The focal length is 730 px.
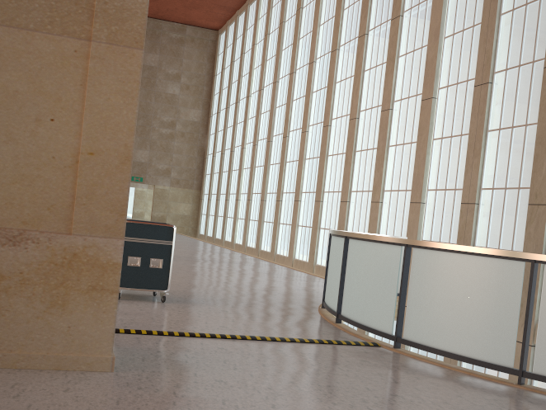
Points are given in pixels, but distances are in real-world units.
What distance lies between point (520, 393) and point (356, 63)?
2368 centimetres

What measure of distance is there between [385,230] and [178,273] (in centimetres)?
884

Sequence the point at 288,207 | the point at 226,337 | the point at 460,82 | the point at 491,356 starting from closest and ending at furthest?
1. the point at 491,356
2. the point at 226,337
3. the point at 460,82
4. the point at 288,207

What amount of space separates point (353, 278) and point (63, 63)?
700 centimetres

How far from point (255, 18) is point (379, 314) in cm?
4101

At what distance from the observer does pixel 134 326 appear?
11.2m

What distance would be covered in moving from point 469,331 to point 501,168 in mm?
10888

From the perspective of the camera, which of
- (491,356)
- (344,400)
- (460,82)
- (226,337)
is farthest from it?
(460,82)

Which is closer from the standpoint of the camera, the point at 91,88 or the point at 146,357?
the point at 91,88

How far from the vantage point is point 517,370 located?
372 inches

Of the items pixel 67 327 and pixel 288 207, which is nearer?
pixel 67 327

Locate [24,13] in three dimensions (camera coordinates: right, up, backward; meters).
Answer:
(-2.56, 1.97, -7.78)

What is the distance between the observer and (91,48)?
7.94 m

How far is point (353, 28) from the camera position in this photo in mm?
32394

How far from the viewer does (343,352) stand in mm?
10682

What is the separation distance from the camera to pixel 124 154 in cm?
804

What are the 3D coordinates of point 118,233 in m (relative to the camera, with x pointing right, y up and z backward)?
(-1.68, -0.32, -8.02)

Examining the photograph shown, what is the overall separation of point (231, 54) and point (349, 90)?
2693 cm

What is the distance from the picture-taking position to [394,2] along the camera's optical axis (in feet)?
91.9

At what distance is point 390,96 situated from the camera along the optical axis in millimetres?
27384

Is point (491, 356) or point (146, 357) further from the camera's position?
point (491, 356)

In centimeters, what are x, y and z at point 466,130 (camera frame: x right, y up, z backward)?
(589, 226, -2207)

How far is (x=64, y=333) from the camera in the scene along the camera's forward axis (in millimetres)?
7882
